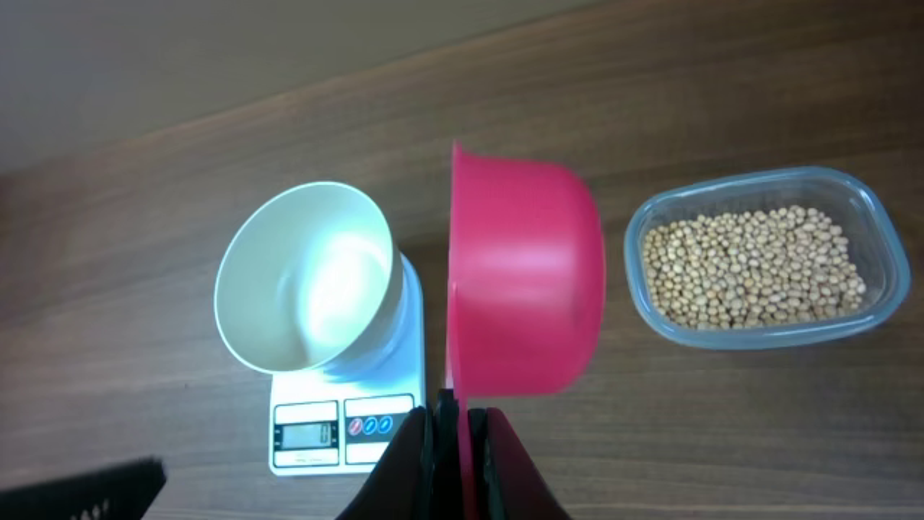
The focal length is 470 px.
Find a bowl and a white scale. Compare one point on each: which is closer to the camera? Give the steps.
Bowl: pixel (813, 187), depth ≈ 32.8 cm
White scale: pixel (335, 416), depth ≈ 41.5 cm
Compare the depths: 32.8 < 41.5
Closer to the camera: bowl
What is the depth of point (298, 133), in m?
0.59
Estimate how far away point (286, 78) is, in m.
0.61
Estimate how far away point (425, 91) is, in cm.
55.5
